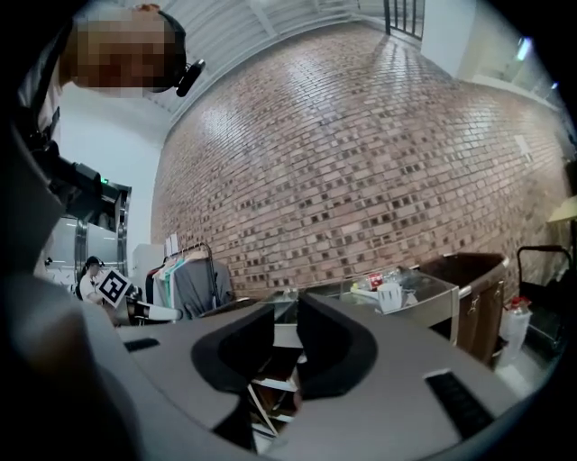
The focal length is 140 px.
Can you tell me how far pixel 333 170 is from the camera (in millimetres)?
849

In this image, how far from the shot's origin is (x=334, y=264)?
79.0 centimetres

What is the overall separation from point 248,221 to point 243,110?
1458 mm

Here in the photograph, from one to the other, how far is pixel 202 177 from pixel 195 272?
3.848 ft

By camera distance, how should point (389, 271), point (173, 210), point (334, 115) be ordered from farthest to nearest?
point (173, 210)
point (334, 115)
point (389, 271)

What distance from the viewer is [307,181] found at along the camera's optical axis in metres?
0.912

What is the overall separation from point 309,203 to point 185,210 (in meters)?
1.643

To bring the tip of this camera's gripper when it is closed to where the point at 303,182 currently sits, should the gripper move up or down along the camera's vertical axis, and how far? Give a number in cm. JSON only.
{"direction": "up", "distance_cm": 37.5}

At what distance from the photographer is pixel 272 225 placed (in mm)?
983

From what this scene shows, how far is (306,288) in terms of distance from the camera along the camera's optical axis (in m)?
0.809

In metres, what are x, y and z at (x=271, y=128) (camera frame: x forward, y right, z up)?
(1.103, -0.151, 0.938)

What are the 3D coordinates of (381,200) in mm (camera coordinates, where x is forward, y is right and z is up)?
(713, 565, 166)

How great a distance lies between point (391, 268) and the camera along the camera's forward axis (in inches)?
22.82

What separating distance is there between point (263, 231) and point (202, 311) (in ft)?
2.459

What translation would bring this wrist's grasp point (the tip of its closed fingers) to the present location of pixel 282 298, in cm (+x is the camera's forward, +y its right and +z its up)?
(61.6, -2.3, -35.2)

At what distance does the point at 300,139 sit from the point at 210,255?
45.09 inches

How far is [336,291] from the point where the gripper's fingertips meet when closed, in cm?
69.6

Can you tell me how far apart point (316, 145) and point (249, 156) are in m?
0.634

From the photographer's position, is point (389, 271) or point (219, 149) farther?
point (219, 149)

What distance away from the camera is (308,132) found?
3.113ft

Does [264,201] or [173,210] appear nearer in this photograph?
[264,201]

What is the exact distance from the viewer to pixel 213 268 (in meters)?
0.906

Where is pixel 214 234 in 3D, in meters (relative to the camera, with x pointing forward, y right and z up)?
(1.236, -0.725, -0.066)

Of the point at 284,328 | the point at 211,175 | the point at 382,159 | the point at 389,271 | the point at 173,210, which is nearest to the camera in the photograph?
the point at 284,328

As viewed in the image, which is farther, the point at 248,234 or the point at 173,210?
the point at 173,210

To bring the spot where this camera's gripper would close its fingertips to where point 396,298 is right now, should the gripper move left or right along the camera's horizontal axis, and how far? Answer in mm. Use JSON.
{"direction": "right", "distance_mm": 351}

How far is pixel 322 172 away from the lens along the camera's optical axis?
876 millimetres
